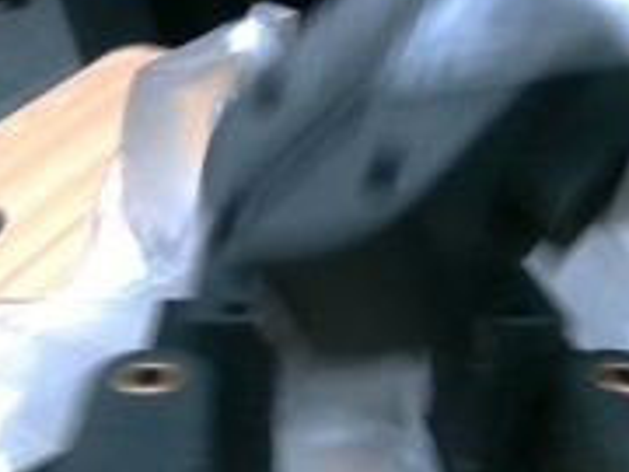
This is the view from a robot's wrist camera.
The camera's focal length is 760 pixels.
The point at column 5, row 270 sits 16.4 in from the camera.
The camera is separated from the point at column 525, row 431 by 3.4 in.
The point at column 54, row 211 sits 18.0 in from the camera.
